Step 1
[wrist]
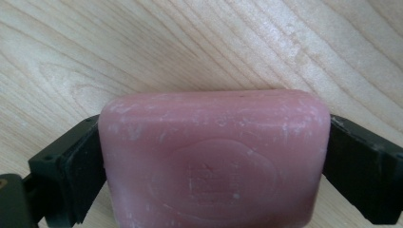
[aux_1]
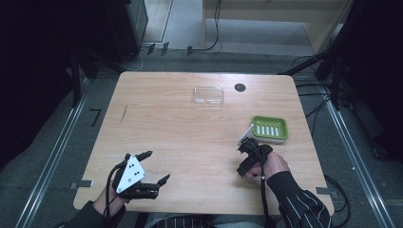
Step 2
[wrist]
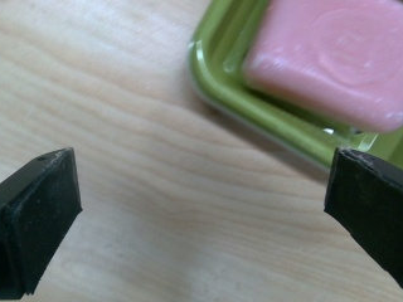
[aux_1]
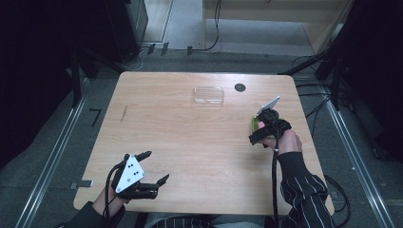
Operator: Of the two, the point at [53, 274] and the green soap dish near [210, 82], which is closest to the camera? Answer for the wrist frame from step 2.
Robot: the green soap dish near [210, 82]
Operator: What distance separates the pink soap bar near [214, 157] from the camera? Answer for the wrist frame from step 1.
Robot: about 62mm
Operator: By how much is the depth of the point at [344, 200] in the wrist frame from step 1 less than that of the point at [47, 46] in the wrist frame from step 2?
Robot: 38mm
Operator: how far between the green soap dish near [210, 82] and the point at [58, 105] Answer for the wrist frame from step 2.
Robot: about 88mm
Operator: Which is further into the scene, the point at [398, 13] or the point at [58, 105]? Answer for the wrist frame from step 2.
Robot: the point at [58, 105]
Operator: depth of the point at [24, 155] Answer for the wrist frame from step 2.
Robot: about 148mm
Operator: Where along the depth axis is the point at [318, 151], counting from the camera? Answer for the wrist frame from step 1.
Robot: about 63mm
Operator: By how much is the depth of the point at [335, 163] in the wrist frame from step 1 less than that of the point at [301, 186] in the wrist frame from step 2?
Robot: 84mm
